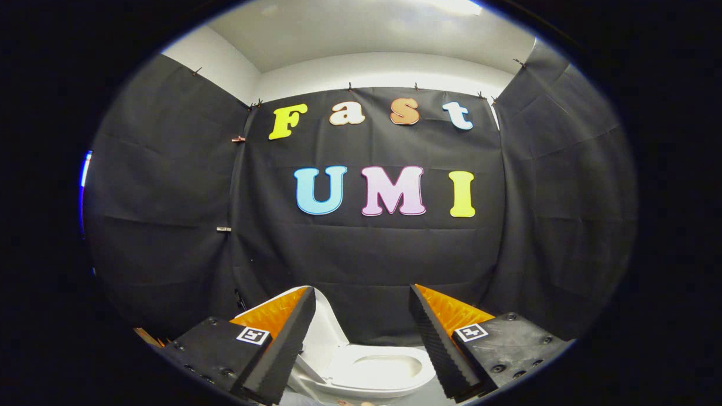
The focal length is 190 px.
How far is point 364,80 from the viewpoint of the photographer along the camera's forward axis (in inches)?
55.96

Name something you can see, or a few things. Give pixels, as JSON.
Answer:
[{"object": "white toilet", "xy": [375, 370]}, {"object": "white ceiling", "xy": [381, 34]}]

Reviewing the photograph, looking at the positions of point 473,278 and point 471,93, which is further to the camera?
point 471,93

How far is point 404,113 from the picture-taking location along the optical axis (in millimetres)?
1229

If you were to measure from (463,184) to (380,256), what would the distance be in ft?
2.25

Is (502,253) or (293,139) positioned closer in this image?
(502,253)

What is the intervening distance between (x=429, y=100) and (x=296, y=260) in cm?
161.2

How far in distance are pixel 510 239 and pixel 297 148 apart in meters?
1.50

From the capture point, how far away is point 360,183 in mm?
1081

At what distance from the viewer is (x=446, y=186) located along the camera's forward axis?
1.04 m

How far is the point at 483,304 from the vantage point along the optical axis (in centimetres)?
86.4

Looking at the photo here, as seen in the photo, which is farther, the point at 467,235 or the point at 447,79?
the point at 447,79

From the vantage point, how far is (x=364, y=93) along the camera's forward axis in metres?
1.31

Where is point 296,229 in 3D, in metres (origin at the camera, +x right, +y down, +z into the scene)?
(-0.366, 0.171, 1.038)

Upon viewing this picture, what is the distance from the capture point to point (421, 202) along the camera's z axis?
102.3 cm

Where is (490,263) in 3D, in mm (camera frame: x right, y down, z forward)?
(781, 407, 905)

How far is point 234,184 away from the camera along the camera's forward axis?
1.15m

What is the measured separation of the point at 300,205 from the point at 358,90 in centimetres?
116.3
